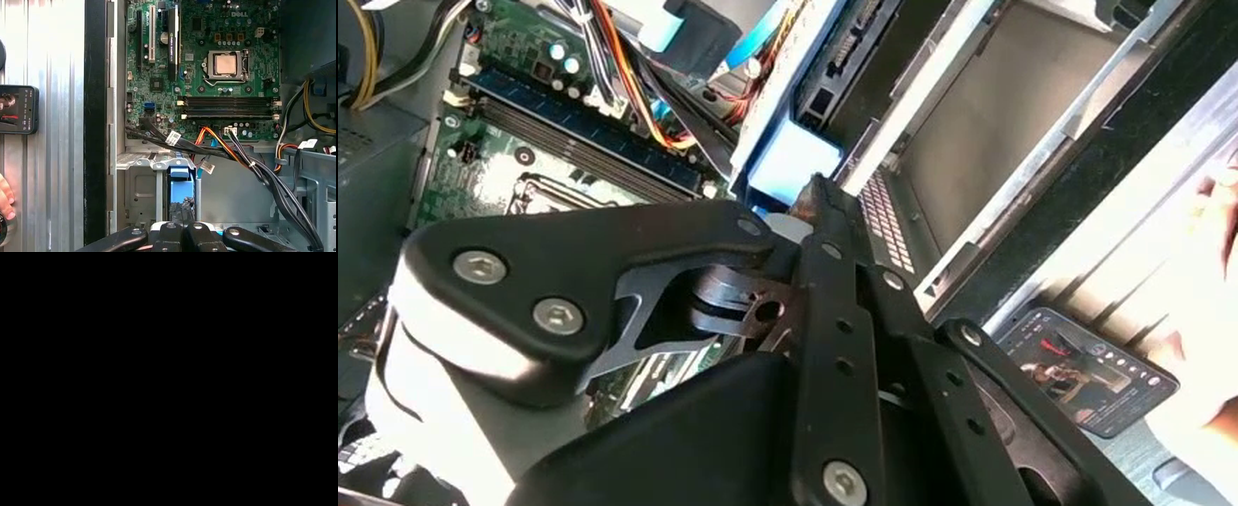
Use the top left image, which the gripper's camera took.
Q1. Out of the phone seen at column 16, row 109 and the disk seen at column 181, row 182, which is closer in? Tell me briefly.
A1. The nearer one is the disk.

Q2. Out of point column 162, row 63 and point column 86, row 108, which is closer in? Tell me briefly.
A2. The nearer one is point column 86, row 108.

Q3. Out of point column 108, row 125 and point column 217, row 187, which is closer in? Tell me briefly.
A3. The nearer one is point column 108, row 125.

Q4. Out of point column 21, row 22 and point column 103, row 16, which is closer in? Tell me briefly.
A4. The nearer one is point column 103, row 16.

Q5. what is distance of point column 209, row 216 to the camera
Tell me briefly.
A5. Maybe 34.9 cm.

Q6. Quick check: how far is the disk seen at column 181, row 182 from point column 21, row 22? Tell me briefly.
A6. Straight line: 37.8 cm.

